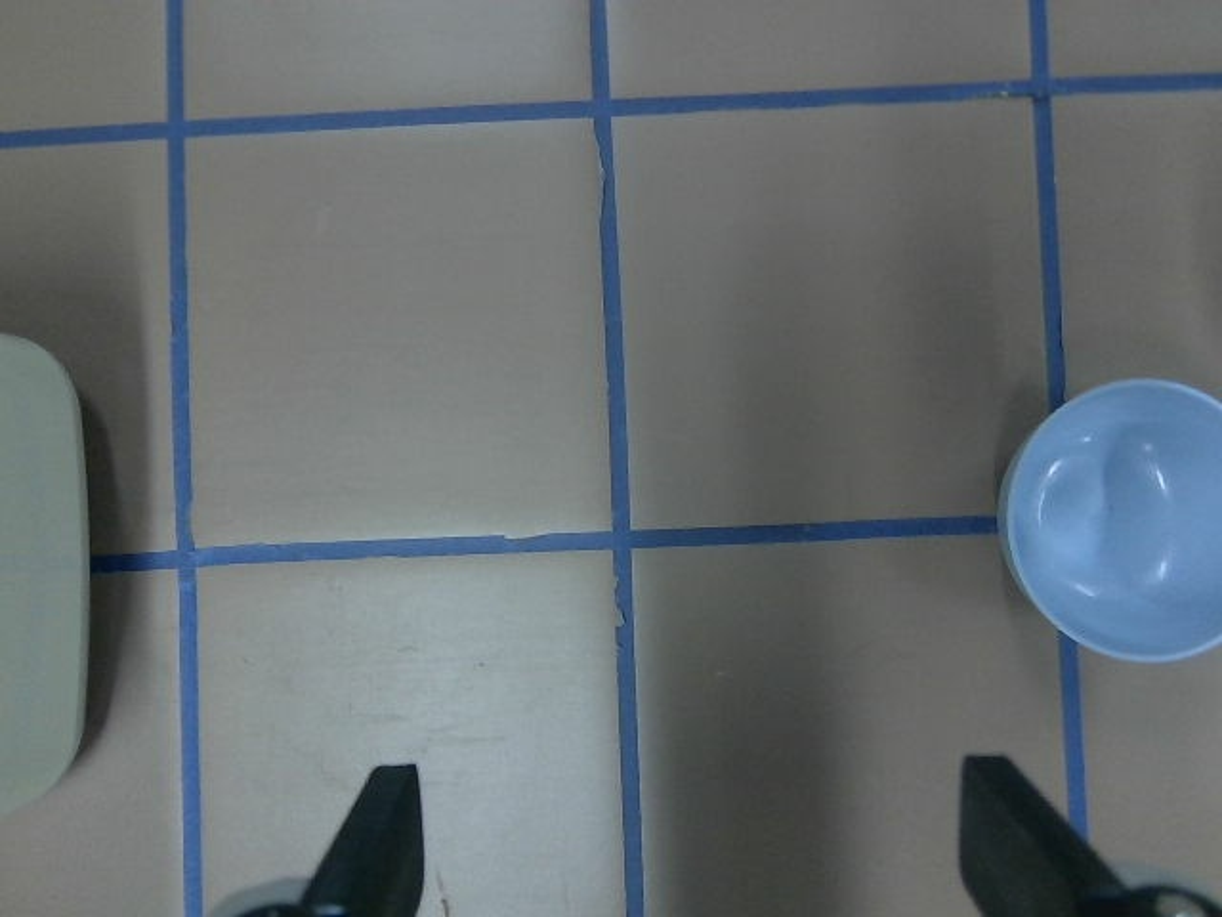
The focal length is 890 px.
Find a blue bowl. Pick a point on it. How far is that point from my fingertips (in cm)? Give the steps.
Where the fingertips would meet: pixel (684, 779), depth: about 16.0 cm
Blue bowl: pixel (1110, 516), depth: about 48.2 cm
Forward = object depth - fingertip depth = 48.2 - 16.0 = 32.2 cm
Right of the fingertips: about 25.7 cm
Down from the fingertips: about -2.8 cm
Distance = sqrt(forward^2 + right^2 + down^2) = sqrt(32.2^2 + 25.7^2 + (-2.8)^2) = 41.3 cm
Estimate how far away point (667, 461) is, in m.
0.489
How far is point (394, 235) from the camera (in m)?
0.496
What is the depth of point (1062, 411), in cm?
43.9
